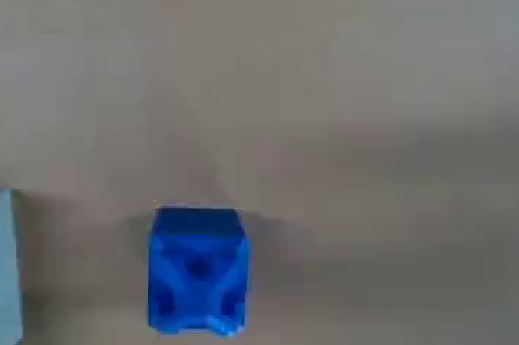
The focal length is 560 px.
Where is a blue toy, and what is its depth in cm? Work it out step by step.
Location: (197, 269)
Opposite edges: (148, 271), (250, 271)
Apparent size = 250 - 148 = 102 px
Physical size ≈ 4.5 cm
Depth = focal length · physical size / apparent size = 560 · 4.5 / 102 = 24.7 cm
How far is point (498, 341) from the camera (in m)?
0.331
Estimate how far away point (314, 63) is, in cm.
30.6
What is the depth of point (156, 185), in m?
0.318
